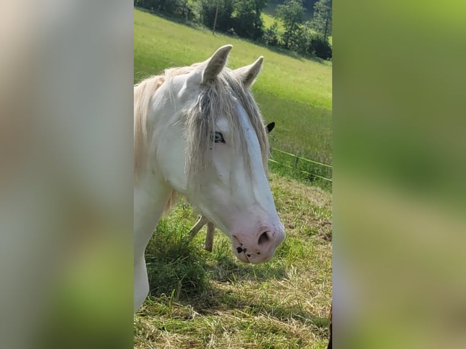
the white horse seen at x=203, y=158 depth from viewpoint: 1824 millimetres
